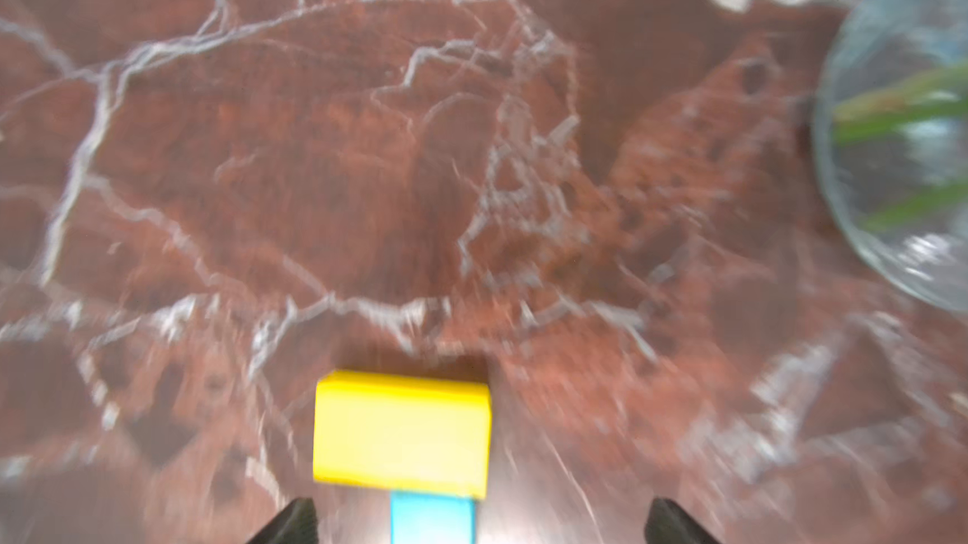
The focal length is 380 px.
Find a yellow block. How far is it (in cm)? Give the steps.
Location: (400, 432)
Edges: (314, 425), (489, 442)
Size in pixels = √((489 − 314)² + (442 − 425)²) = 176 px
Real size ≈ 6.1 cm
Distance = focal length × real size / size in pixels = 380 × 6.1 / 176 = 13.2 cm
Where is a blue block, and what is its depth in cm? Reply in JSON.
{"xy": [433, 530], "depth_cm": 13.2}
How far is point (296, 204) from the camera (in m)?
0.14
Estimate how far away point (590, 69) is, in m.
0.14
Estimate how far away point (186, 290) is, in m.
0.15
